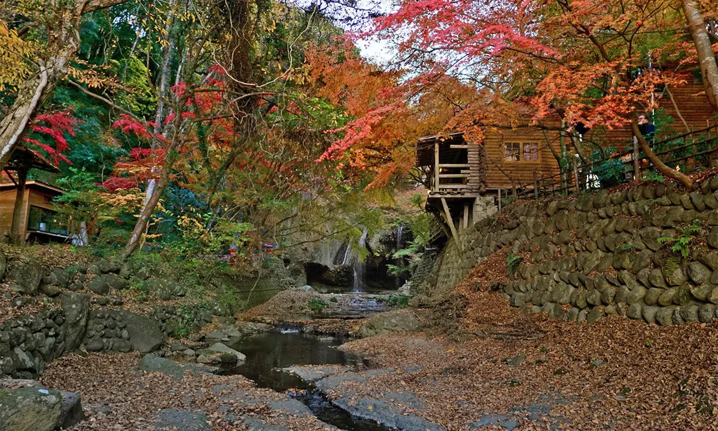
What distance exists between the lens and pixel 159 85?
1884 centimetres

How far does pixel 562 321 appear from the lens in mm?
9078

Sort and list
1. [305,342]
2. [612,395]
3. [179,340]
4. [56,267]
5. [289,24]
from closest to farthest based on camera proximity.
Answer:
1. [612,395]
2. [56,267]
3. [179,340]
4. [305,342]
5. [289,24]

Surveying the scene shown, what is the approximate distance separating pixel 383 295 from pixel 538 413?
21.3m

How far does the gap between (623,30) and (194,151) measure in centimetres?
1437

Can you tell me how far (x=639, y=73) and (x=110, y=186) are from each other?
18.9 m

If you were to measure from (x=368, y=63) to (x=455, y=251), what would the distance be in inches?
366

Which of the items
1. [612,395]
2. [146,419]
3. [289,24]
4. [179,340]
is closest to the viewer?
[146,419]

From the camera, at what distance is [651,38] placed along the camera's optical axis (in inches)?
470

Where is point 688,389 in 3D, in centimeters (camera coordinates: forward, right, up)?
(516, 431, -228)

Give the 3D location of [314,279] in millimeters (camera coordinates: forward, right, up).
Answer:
(32219, -3648, -5263)

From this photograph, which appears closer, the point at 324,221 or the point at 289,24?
the point at 289,24

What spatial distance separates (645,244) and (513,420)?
5059mm

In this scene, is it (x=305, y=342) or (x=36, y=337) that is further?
(x=305, y=342)

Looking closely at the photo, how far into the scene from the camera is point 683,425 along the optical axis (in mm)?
4625

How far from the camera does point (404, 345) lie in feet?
34.6

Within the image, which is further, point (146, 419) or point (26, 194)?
point (26, 194)

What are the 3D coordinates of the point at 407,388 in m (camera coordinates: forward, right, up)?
(7.01, 0.86, -3.08)

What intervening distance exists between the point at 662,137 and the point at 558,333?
32.4ft

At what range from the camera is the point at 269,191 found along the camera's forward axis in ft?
52.5

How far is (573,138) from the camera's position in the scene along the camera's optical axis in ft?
39.0

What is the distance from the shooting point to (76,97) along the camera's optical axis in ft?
63.5

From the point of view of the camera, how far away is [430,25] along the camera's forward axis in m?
9.27
